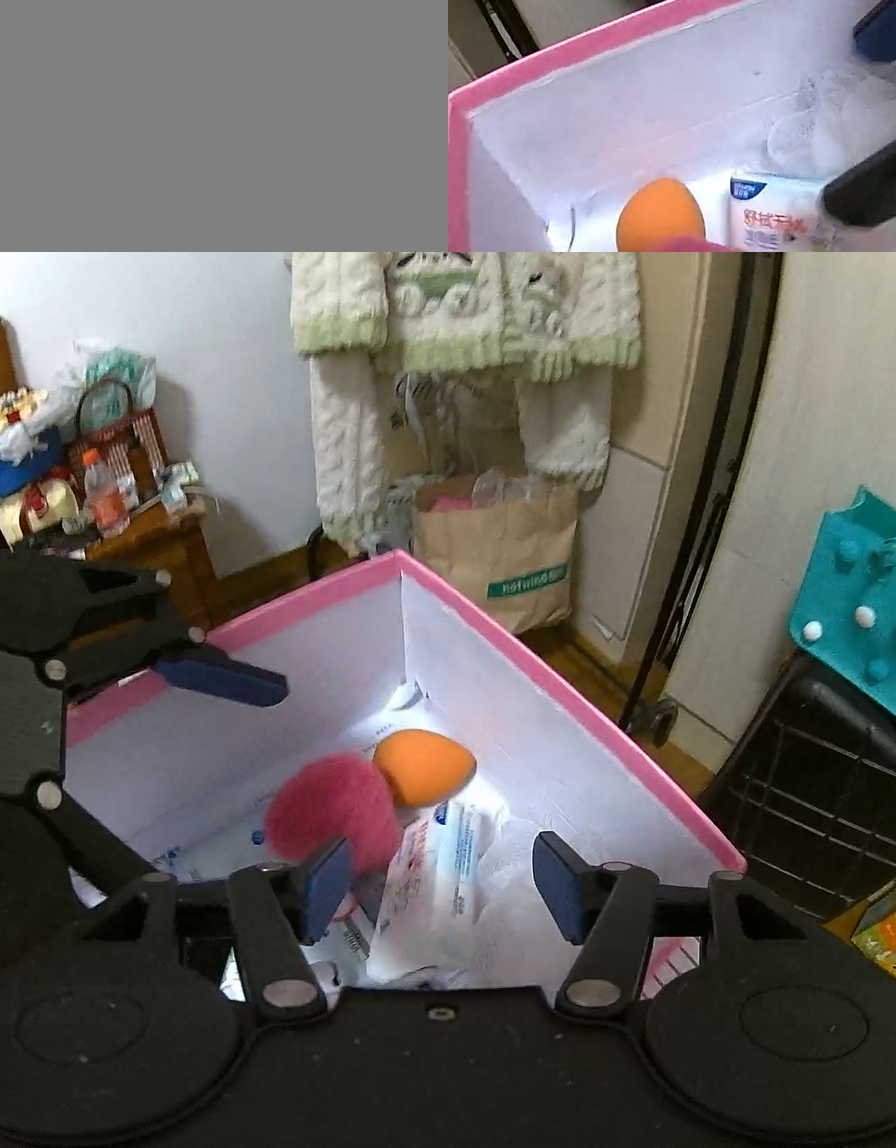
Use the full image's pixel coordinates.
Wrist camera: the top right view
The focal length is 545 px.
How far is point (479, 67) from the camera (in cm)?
106.3
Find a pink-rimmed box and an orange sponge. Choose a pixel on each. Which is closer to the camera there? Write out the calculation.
Pink-rimmed box: at (489, 97), depth ≈ 19.8 cm
Orange sponge: at (659, 224), depth ≈ 22.4 cm
Comparison: 19.8 < 22.4
Answer: pink-rimmed box
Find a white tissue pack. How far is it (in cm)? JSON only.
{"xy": [776, 221], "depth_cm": 20.8}
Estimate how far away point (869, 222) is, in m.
0.133
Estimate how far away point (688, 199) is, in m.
0.239
